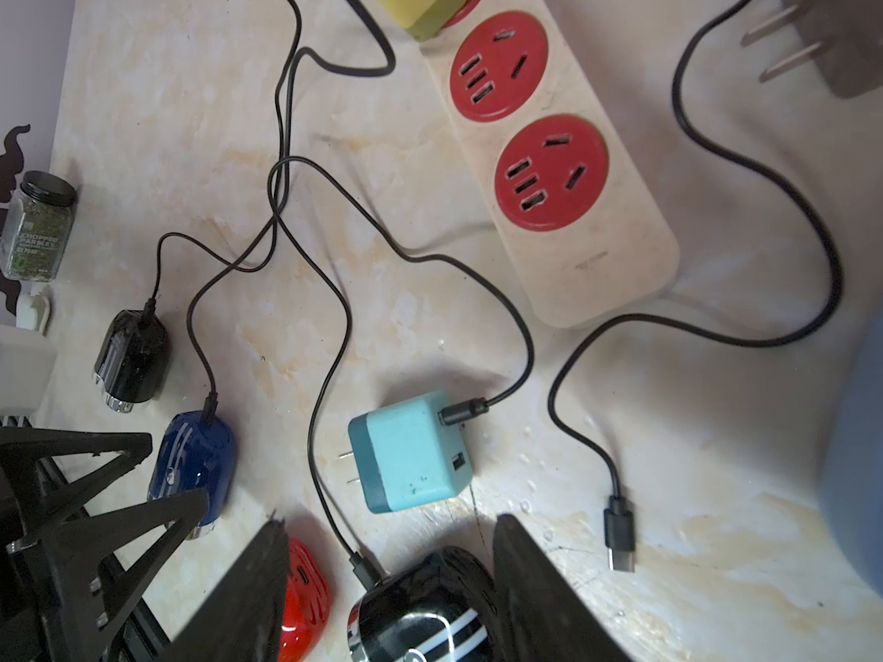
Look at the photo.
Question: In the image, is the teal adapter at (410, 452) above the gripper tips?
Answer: yes

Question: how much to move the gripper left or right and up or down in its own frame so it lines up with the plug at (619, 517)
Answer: 8.3 cm to the right, then 3.7 cm down

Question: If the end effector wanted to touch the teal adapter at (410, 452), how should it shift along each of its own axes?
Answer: 0.8 cm to the right, then 3.4 cm down, then 6.3 cm forward

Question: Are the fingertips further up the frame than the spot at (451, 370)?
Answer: no

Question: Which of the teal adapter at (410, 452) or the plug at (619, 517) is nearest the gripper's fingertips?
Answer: teal adapter

